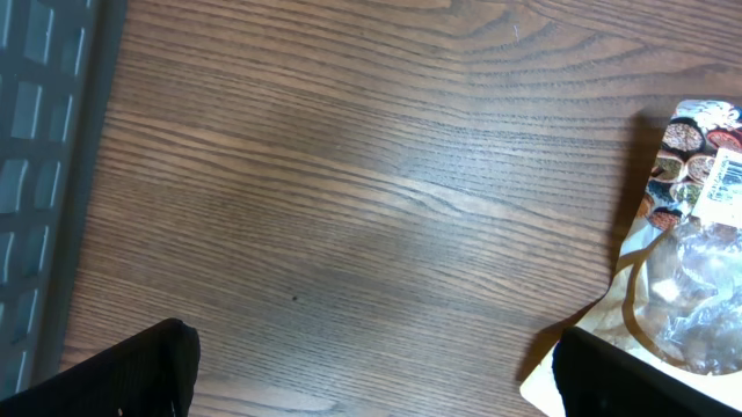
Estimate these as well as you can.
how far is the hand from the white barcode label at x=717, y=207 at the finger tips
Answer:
221 millimetres
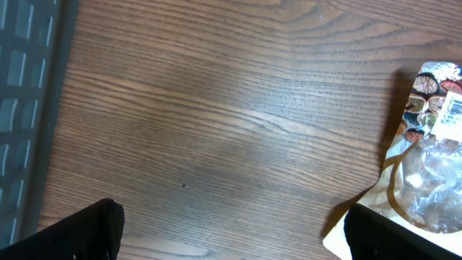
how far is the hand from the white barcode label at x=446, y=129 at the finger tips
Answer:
221 millimetres
